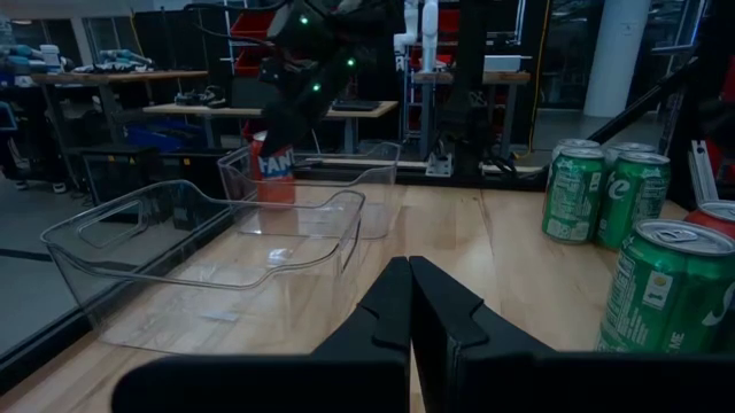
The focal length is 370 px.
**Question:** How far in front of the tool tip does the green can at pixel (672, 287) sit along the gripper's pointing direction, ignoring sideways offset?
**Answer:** roughly 4.4 in

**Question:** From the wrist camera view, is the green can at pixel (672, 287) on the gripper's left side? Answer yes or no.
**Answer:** no

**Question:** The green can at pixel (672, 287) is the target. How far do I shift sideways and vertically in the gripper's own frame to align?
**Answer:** right by 7.3 in, then down by 2.9 in

